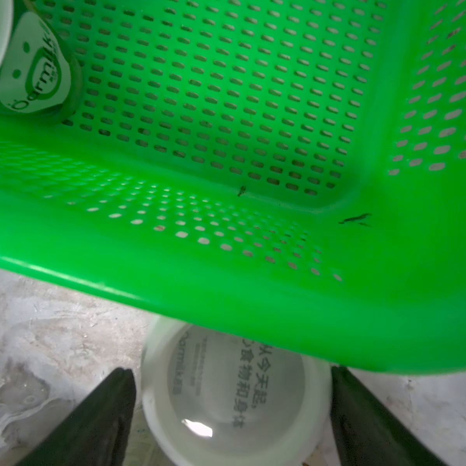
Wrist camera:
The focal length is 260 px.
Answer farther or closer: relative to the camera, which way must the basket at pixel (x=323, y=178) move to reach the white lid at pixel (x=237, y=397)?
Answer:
closer
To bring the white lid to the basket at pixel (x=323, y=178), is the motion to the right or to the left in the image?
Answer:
right
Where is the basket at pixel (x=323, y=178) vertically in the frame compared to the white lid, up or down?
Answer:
up
